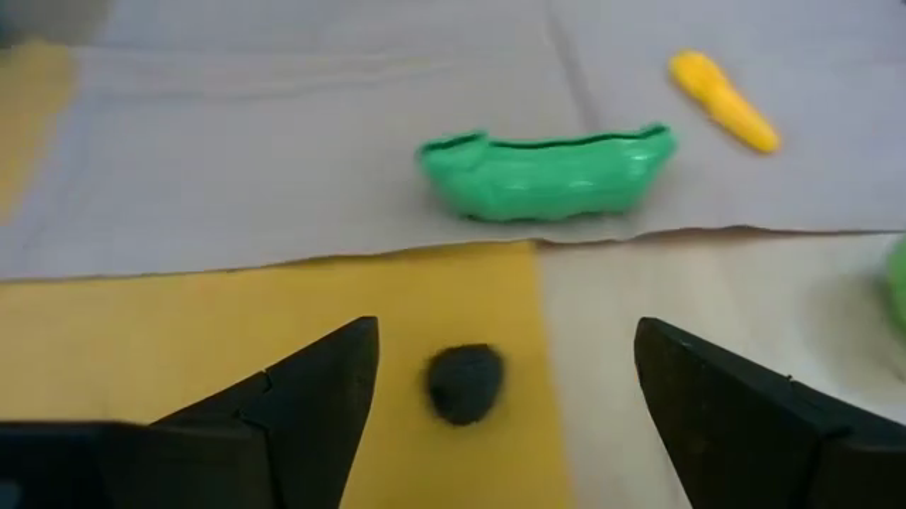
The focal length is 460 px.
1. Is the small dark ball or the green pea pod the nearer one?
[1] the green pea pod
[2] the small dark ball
2
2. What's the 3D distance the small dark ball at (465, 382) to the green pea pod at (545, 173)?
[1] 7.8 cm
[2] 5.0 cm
1
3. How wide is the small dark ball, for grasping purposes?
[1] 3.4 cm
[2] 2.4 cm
2
